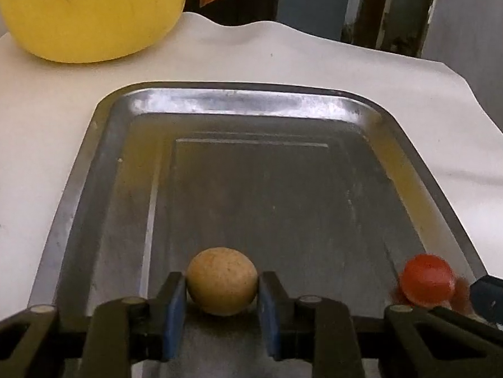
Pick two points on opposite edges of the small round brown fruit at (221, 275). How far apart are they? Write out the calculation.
Real span ~ 2.5 cm
Opposite edges: (217, 316), (224, 247)
Span in pixels = sqrt((224 - 217)**2 + (316 - 247)**2) = 69 px
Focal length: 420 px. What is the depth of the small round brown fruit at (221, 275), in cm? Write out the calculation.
Distance = focal length * real span / span in pixels = 420 * 2.5 / 69 = 15.2 cm
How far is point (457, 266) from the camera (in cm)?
18.2
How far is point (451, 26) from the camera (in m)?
1.22
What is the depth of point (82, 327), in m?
0.09
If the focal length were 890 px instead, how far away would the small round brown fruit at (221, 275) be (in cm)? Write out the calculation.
Distance = focal length * real span / span in pixels = 890 * 2.5 / 69 = 32.2 cm
